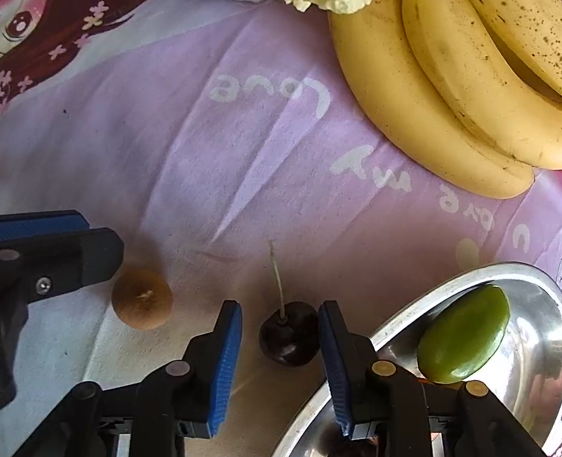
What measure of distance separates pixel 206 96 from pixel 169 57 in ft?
0.101

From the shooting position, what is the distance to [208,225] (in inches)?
5.18

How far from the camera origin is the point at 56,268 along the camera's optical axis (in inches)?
2.61

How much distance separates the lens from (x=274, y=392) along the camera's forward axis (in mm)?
135

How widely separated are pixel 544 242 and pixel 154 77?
272 mm

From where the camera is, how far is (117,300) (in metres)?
0.113

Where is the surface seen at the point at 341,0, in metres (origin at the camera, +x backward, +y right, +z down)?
(-0.071, 0.017, -0.064)

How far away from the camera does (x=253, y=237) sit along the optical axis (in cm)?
13.5

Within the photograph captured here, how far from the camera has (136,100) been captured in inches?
4.96

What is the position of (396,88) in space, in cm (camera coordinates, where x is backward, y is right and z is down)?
(-12.3, 5.1, -6.2)

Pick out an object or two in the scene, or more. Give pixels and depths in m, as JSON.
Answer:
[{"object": "cherry", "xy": [288, 340], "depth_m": 0.120}, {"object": "steel bowl", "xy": [542, 301], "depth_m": 0.139}]

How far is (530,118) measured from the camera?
102mm

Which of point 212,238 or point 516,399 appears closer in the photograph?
point 212,238

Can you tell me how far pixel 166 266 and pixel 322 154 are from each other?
0.284ft

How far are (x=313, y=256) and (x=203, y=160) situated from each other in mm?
64

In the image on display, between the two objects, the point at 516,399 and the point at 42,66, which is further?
the point at 516,399

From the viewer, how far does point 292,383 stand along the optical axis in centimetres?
13.7

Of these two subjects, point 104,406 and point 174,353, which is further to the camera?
point 174,353
